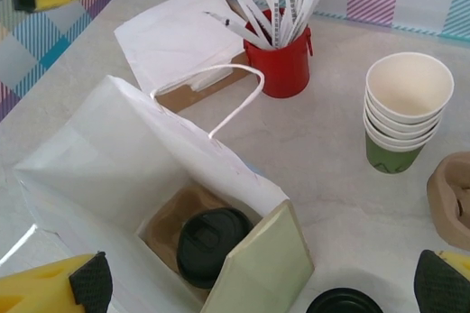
(1) If the photo were rotated a quarter turn clockwise, would the brown carrier end up nearer the bottom or top?
Solution: Top.
(2) Using clock directions with 12 straight ahead, is the white paper bag seen at (88, 154) nearer 9 o'clock or 3 o'clock for someone in front of the camera facing it?
Solution: 3 o'clock.
(3) From the camera's view, which way, right or left, would the gripper need to slide to meet the brown carrier?
Solution: Left.
